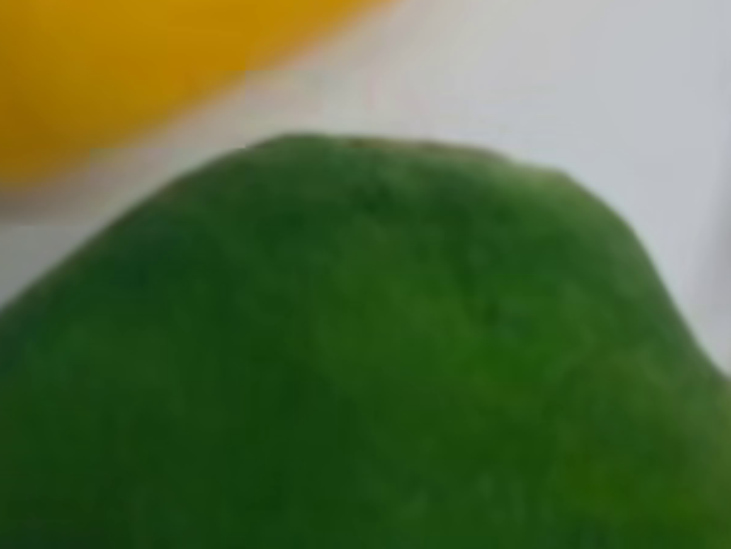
**Question:** how far is it the spot at column 698, row 100 to the spot at column 508, row 95
[cm]
**Answer:** Approx. 3.0 cm.

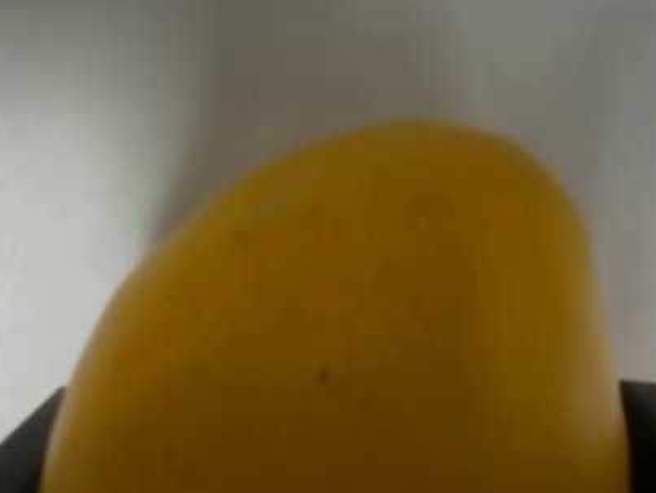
**Question:** how far is it the spot at column 178, row 185 to the spot at column 8, row 388
[cm]
**Answer:** Approx. 3.6 cm.

